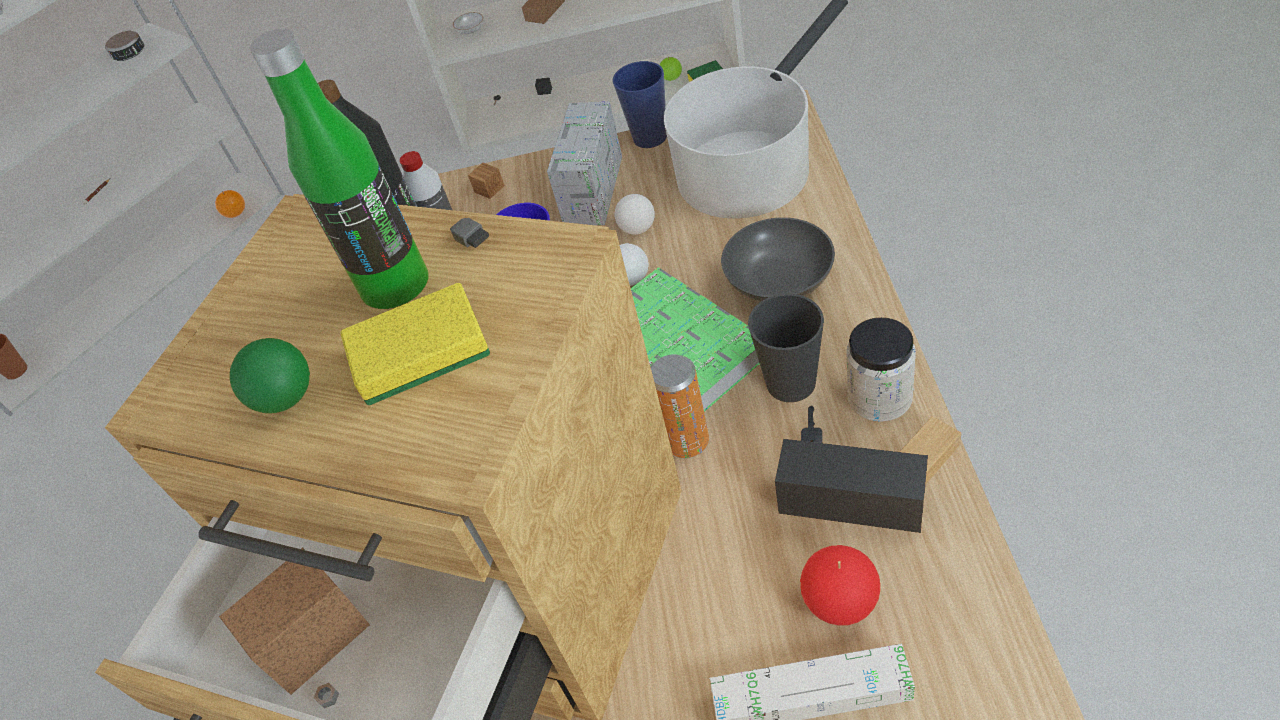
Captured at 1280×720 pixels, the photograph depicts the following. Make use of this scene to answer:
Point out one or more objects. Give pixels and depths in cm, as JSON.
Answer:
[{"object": "sponge", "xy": [413, 344], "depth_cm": 75.1}, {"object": "jar", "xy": [880, 369], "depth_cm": 107.9}]

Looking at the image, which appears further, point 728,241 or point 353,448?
point 728,241

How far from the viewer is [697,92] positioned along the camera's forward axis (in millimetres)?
1459

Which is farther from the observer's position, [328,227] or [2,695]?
[2,695]

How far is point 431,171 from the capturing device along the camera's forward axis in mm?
1424

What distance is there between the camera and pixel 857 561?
3.184 ft

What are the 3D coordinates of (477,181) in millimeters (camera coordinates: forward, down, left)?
(1519, -272, 247)

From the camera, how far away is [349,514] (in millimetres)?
730

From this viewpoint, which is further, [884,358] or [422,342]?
[884,358]

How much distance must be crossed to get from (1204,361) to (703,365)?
1.29m

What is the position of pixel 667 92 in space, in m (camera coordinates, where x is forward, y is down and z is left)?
(2.819, -0.755, -0.078)

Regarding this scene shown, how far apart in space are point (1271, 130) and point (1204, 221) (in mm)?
364

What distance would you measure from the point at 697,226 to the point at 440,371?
72.6 centimetres

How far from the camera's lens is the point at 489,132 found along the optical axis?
9.317ft

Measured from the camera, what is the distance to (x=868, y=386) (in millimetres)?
1103

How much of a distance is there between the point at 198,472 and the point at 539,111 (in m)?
2.25

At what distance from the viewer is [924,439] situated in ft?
3.60

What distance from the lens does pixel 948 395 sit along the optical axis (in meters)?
2.02
